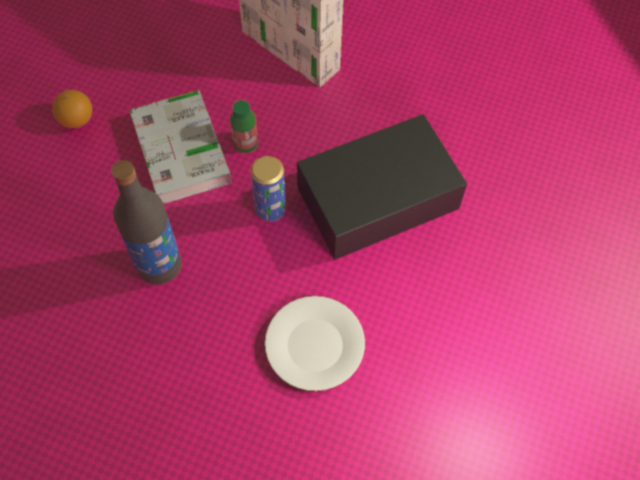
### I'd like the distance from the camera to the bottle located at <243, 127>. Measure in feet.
4.7 ft

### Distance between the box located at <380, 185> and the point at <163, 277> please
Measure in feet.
1.3 ft

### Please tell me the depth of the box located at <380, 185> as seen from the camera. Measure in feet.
4.5 ft

